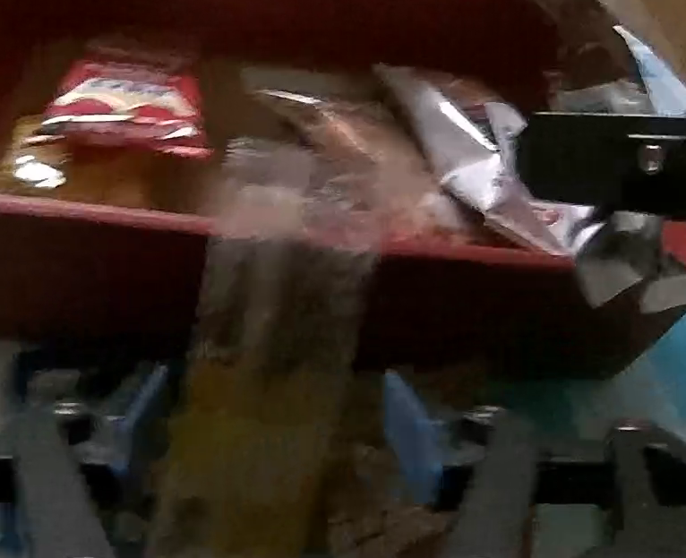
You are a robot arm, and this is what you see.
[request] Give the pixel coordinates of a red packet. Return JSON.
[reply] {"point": [127, 101]}
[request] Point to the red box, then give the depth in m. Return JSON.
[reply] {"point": [90, 218], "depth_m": 0.154}
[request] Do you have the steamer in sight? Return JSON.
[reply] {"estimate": false}
